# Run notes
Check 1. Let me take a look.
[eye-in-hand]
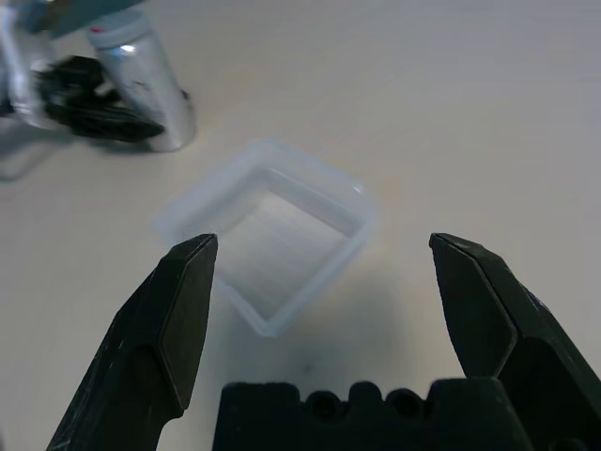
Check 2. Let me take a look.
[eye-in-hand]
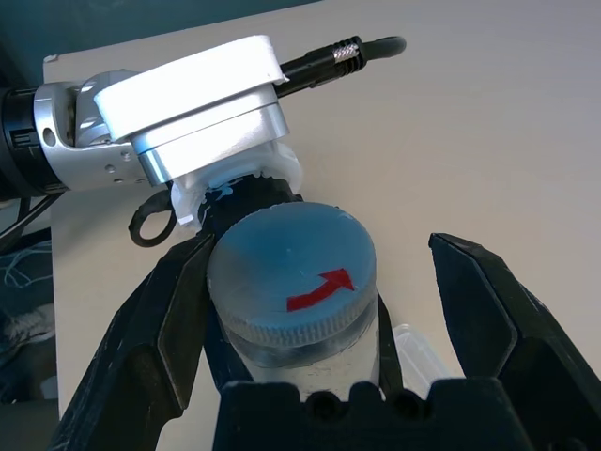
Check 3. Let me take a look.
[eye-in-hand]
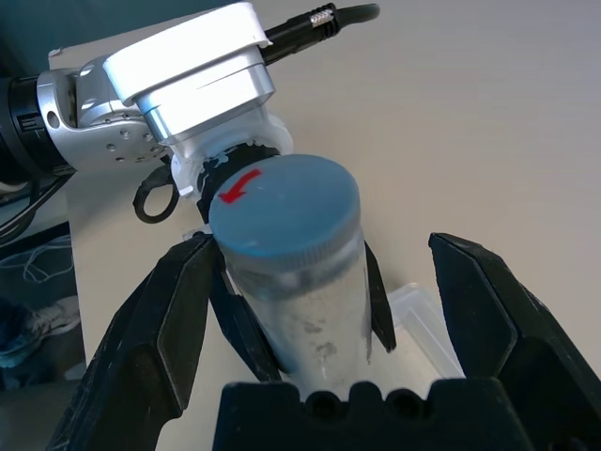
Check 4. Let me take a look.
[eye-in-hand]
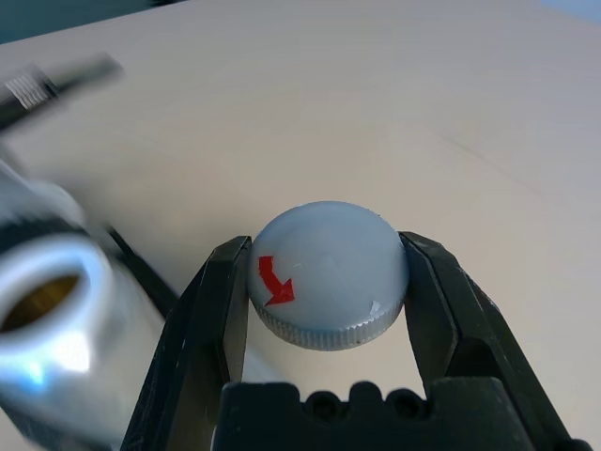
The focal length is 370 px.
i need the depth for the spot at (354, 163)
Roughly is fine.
43 centimeters

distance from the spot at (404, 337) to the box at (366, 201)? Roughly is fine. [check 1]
11 centimeters

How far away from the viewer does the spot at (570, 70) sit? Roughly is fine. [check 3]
44 centimeters

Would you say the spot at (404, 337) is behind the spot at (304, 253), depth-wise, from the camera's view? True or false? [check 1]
False

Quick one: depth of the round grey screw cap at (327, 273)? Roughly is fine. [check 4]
11 centimeters

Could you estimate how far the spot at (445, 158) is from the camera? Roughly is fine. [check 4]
44 centimeters

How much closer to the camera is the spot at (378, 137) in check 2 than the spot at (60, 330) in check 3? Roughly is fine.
51 centimeters

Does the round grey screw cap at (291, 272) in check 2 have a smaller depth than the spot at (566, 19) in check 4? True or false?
True

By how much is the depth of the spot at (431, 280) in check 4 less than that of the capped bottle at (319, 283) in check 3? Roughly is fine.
2 centimeters

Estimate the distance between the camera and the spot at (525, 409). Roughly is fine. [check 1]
8 centimeters

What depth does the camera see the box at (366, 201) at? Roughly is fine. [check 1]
26 centimeters

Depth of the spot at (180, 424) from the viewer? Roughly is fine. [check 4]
7 centimeters

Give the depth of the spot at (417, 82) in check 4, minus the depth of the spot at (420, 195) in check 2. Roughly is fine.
19 centimeters

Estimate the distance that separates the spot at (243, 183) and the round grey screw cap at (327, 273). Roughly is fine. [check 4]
30 centimeters

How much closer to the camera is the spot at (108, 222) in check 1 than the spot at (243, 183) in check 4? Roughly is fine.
10 centimeters

